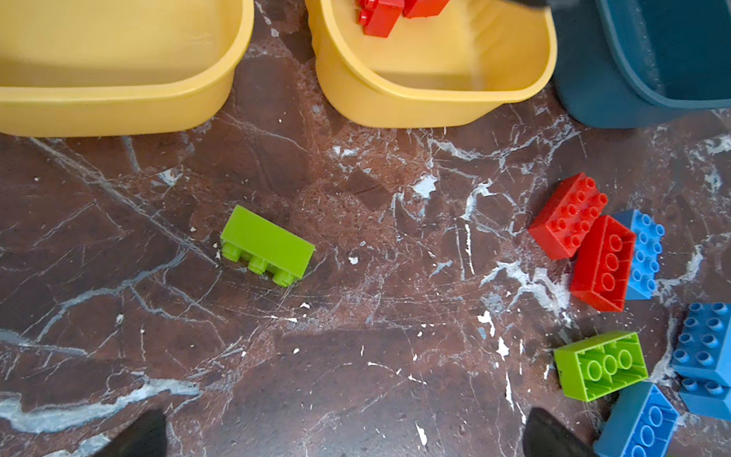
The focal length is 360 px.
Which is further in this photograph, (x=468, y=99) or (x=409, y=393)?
(x=409, y=393)

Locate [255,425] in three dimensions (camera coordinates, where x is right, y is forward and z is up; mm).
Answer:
(-63, 204, -105)

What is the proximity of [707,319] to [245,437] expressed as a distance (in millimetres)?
386

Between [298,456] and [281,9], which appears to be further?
[281,9]

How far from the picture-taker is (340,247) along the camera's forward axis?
0.240 metres

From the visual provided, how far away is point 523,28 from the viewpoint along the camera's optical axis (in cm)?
26.7

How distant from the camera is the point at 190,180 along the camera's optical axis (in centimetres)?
21.4

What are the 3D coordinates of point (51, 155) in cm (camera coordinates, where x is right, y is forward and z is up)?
(-17.5, 19.0, 3.8)

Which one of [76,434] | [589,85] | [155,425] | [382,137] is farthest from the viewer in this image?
[589,85]

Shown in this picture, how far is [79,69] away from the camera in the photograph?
0.199 m

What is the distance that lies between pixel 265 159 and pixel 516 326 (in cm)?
21.5

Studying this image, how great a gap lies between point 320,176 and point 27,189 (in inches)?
6.45

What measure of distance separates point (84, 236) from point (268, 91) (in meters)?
0.137

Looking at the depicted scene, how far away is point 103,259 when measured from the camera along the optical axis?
0.626 ft

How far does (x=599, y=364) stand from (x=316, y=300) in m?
0.209

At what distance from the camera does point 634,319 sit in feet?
1.061

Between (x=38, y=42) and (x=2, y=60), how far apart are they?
2.0cm

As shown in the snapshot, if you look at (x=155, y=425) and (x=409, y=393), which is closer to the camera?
(x=155, y=425)

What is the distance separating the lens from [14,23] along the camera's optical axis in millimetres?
191

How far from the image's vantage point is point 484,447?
0.824 ft

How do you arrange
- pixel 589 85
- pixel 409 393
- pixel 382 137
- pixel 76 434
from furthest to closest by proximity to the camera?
1. pixel 589 85
2. pixel 382 137
3. pixel 409 393
4. pixel 76 434

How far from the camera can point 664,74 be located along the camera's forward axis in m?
0.380

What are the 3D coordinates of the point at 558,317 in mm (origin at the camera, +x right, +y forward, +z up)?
(151, 294, -65)
